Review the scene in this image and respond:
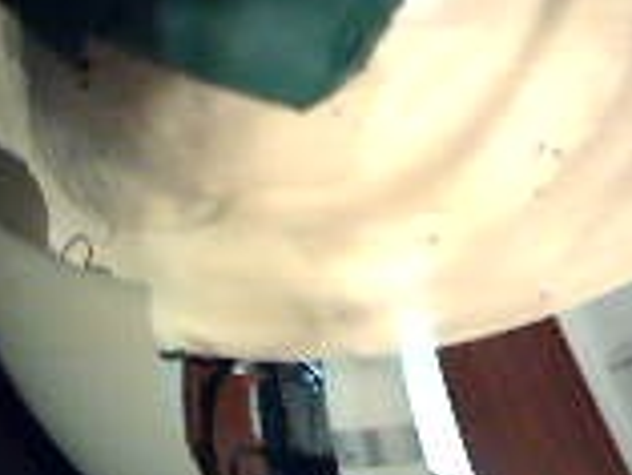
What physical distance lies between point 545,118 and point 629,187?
0.281 ft

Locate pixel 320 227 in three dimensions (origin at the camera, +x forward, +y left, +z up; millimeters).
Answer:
(116, -1, 4)

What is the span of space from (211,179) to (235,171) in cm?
1.0

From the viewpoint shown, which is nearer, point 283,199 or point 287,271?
point 283,199

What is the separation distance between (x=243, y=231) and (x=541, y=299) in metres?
0.225

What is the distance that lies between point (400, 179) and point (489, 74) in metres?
0.043

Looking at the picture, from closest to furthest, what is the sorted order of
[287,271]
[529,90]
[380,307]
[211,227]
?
1. [529,90]
2. [211,227]
3. [287,271]
4. [380,307]

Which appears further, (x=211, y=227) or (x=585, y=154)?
(x=211, y=227)

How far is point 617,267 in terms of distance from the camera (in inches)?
7.43

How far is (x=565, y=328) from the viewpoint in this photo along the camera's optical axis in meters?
1.131

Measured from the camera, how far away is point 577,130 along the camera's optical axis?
67 mm

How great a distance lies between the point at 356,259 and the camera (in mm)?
135

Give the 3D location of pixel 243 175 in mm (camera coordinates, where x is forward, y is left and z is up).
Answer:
(97, 22, 17)

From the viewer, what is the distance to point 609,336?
35.26 inches

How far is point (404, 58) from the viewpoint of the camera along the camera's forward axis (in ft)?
0.187

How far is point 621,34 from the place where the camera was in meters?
0.037

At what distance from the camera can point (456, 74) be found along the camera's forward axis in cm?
5.8

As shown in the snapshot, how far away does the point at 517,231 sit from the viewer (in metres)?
0.118

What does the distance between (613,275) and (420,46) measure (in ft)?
0.994

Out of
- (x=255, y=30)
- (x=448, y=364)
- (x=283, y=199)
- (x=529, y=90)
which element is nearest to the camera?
(x=255, y=30)

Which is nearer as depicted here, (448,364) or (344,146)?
(344,146)

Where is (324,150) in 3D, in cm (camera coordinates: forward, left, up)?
(8.4, -0.2, 2.3)

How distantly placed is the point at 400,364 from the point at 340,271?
1088 mm
